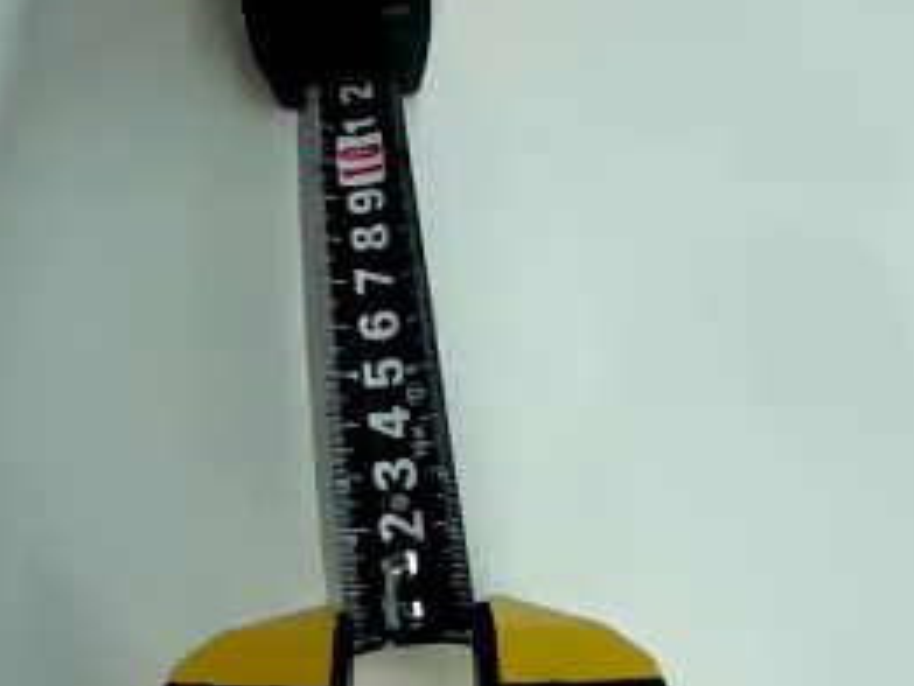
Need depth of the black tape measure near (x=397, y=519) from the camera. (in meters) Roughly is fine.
0.13 meters
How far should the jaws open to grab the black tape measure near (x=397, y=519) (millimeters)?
21 millimeters
